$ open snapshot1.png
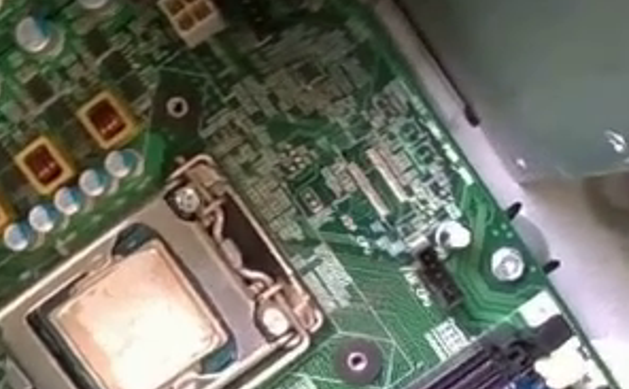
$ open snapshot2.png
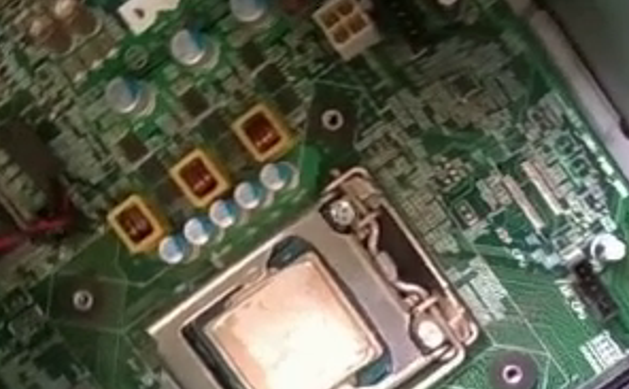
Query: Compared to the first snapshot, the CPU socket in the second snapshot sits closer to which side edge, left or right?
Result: right
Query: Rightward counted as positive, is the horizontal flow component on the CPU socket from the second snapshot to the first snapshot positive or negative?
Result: negative
